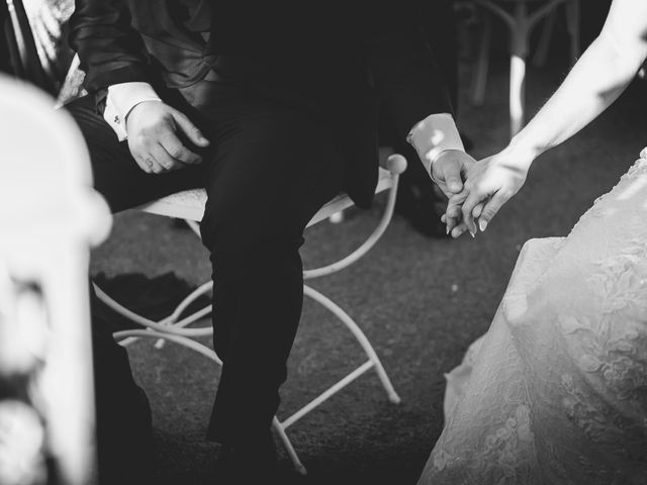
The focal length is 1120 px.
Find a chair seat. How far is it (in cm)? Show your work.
Pixel: (198, 199)
Edges: (140, 207), (390, 185)
Size in the image = √((390 − 140)² + (207 − 185)²) = 251 px
True size ≈ 40.0 cm
Depth = focal length × true size / size in the image = 1120 × 40.0 / 251 = 178.5 cm
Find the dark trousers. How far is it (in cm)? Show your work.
Pixel: (235, 229)
Edges: (222, 84), (253, 439)
Size in the image = √((253 − 222)² + (439 − 84)²) = 356 px
True size ≈ 53.6 cm
Depth = focal length × true size / size in the image = 1120 × 53.6 / 356 = 168.6 cm
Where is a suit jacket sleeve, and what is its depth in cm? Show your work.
Pixel: (406, 78)
Edges: (387, 29), (423, 118)
Size in the image = √((423 − 387)² + (118 − 29)²) = 96 px
True size ≈ 15.4 cm
Depth = focal length × true size / size in the image = 1120 × 15.4 / 96 = 179.7 cm
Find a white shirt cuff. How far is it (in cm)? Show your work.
Pixel: (435, 137)
Edges: (418, 153), (453, 121)
Size in the image = √((453 − 418)² + (153 − 121)²) = 47 px
True size ≈ 7.4 cm
Depth = focal length × true size / size in the image = 1120 × 7.4 / 47 = 176.3 cm
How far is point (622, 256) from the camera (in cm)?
144.1
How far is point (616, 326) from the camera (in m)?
1.414
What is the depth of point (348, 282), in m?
2.522
